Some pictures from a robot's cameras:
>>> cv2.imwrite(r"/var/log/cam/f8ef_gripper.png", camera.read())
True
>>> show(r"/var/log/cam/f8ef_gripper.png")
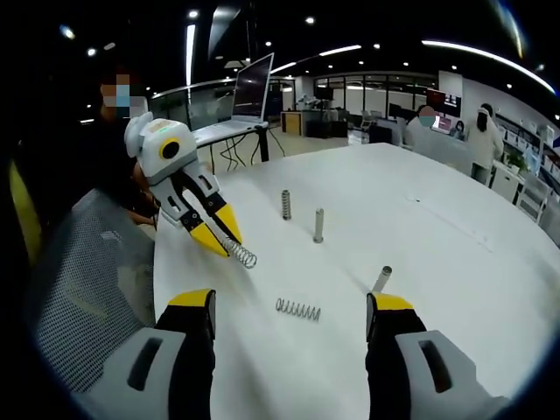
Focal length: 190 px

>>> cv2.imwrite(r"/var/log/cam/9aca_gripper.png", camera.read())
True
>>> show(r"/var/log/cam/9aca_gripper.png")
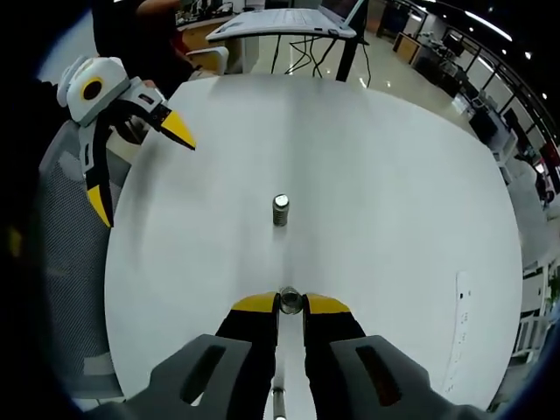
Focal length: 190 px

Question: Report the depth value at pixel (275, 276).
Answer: 19.3 cm from the camera.

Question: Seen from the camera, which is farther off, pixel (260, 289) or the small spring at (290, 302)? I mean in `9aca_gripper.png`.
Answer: Pixel (260, 289) is more distant.

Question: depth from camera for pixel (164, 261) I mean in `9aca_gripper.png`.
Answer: That's 18.6 cm.

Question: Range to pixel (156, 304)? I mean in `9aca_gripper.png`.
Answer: I'd estimate 16.5 cm.

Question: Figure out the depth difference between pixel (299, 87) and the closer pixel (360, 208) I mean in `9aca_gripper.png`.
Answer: Just about 9.3 cm.

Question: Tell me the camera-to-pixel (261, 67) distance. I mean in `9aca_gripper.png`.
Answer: 164.1 cm.

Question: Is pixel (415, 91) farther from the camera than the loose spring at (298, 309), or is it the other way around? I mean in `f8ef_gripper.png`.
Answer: Pixel (415, 91), by depth.

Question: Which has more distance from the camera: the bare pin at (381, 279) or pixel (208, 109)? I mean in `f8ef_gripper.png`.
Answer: Pixel (208, 109) is the farther one.

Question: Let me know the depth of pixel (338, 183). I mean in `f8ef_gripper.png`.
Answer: 48.1 cm or so.

